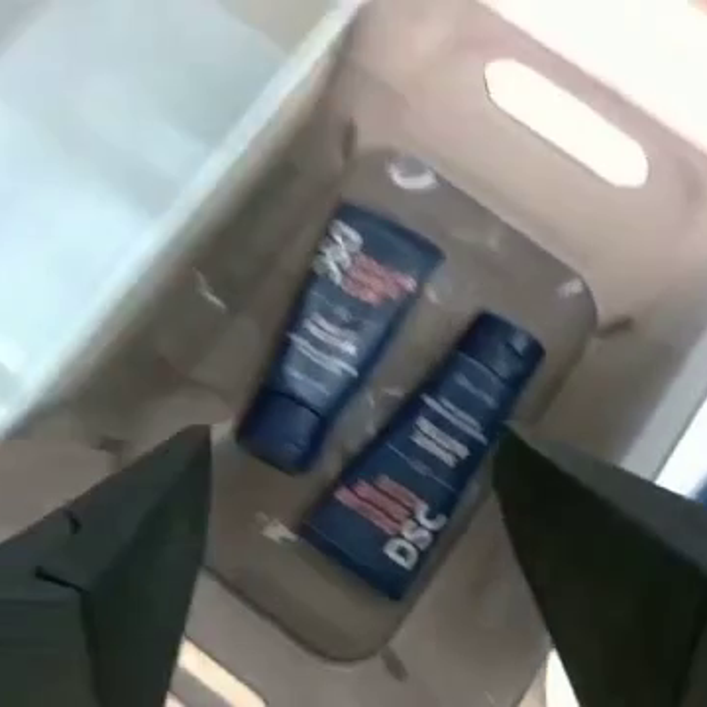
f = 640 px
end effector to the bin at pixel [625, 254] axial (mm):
128
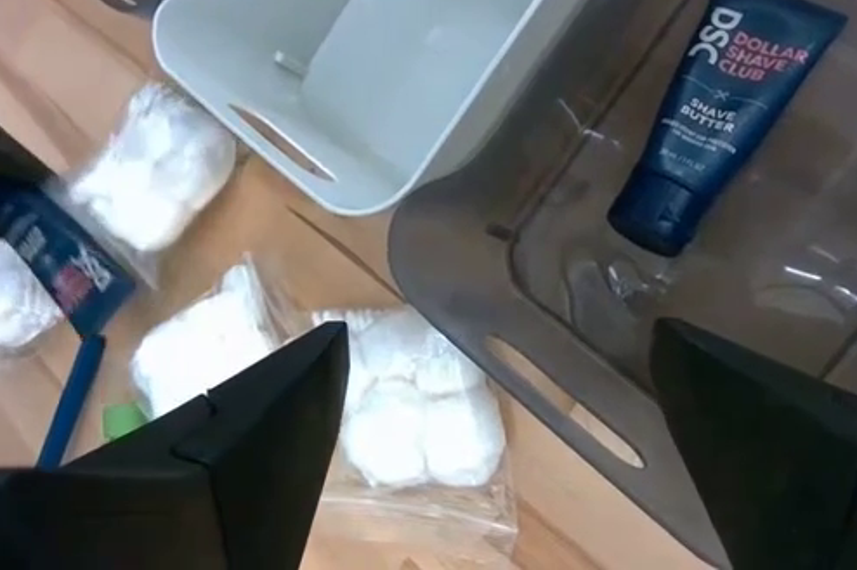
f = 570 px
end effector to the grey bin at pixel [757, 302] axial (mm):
87
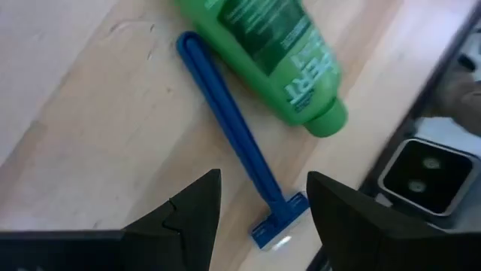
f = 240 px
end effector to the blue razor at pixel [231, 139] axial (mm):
6
